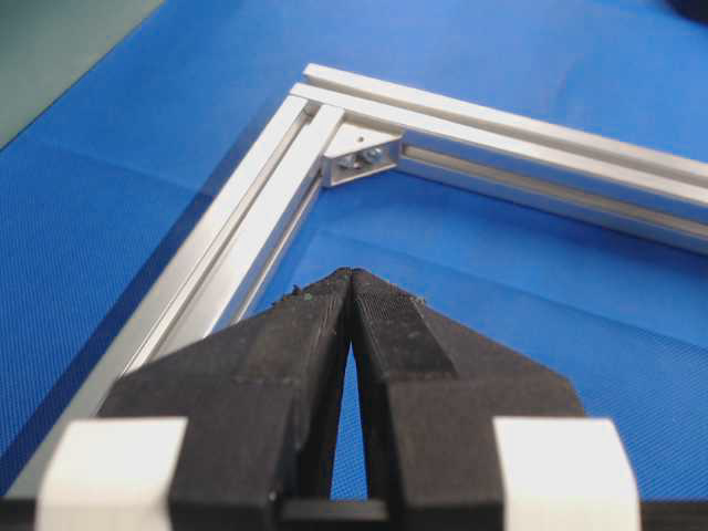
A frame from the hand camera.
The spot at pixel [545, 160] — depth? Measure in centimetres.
approx. 31.5 cm
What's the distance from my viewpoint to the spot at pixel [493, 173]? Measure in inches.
approx. 13.0 in
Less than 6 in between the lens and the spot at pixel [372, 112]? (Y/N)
N
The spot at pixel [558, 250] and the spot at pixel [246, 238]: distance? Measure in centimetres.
approx. 13.7 cm
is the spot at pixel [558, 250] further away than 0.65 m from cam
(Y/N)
N
